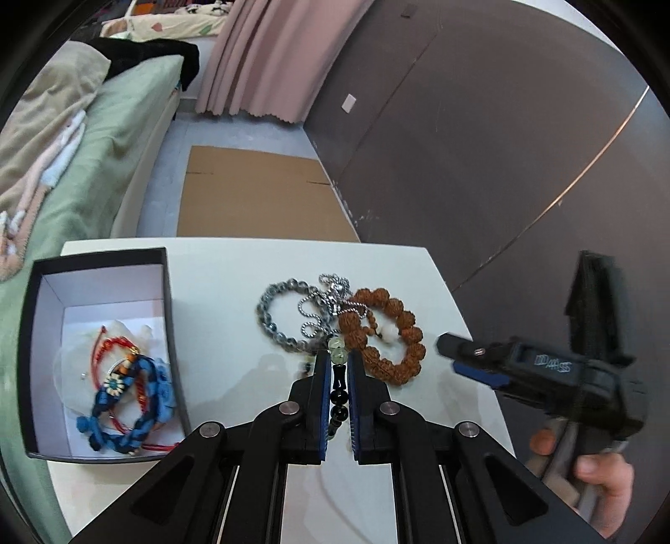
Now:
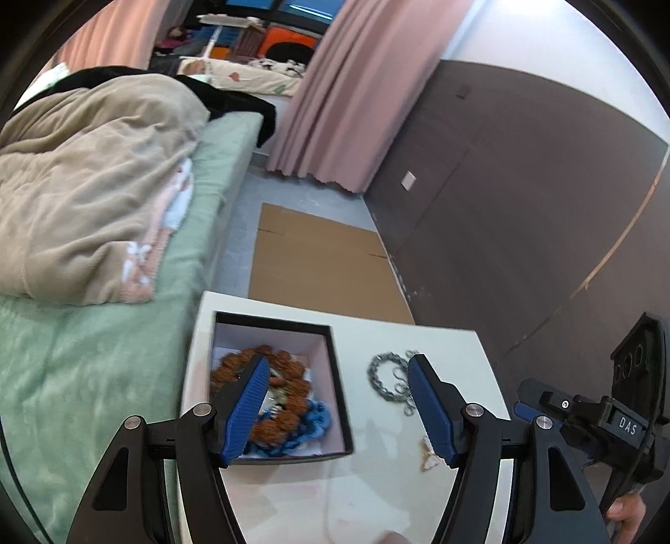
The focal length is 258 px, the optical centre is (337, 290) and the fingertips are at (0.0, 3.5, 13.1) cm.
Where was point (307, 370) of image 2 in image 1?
[159, 319]
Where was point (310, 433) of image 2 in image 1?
[156, 416]
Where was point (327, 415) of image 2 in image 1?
[170, 387]
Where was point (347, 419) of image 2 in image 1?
[183, 394]
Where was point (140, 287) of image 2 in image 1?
[7, 259]
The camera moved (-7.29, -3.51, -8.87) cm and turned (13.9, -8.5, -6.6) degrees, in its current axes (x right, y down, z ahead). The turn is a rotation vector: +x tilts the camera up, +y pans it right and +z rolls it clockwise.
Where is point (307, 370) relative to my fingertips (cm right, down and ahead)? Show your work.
Same point in image 1: (159, 319)
Lens distortion: too large to triangulate
Estimated depth: about 24.9 cm
Right of the camera: about -2.9 cm
Down from the camera: about 8.0 cm
From the fingertips = (right, down, depth) - fingertips = (-2.9, 8.0, 24.9) - (0.0, 3.5, 13.1) = (-2.9, 4.5, 11.8) cm
Between the fingers? no
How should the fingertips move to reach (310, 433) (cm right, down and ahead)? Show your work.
Same point in image 1: (156, 416)
Lens distortion: too large to triangulate
Estimated depth: about 18.5 cm
Right of the camera: about -2.1 cm
Down from the camera: about 11.5 cm
From the fingertips = (right, down, depth) - fingertips = (-2.1, 11.5, 18.5) - (0.0, 3.5, 13.1) = (-2.1, 8.0, 5.4) cm
Between the fingers? no
